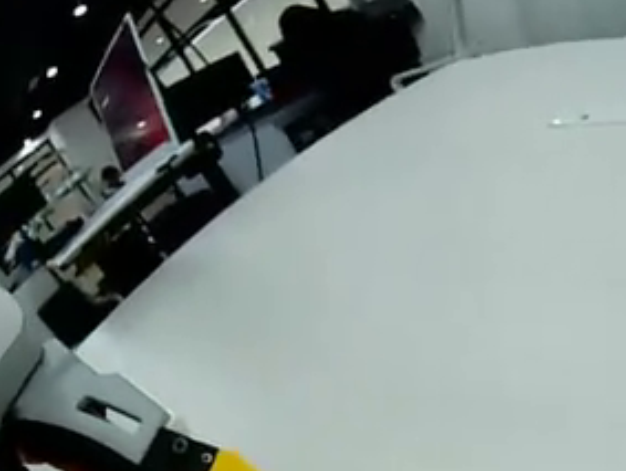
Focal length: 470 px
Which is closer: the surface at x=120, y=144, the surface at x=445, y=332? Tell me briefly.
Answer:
I'd say the surface at x=445, y=332.
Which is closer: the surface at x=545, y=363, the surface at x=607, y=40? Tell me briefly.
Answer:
I'd say the surface at x=545, y=363.
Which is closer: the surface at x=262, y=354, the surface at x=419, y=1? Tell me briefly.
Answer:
I'd say the surface at x=262, y=354.
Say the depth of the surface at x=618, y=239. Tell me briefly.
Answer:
The depth is 0.218 meters.
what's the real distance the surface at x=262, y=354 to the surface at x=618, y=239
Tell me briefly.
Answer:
About 0.222 meters, straight-line.
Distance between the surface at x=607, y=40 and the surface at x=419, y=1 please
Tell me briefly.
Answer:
roughly 1.422 meters
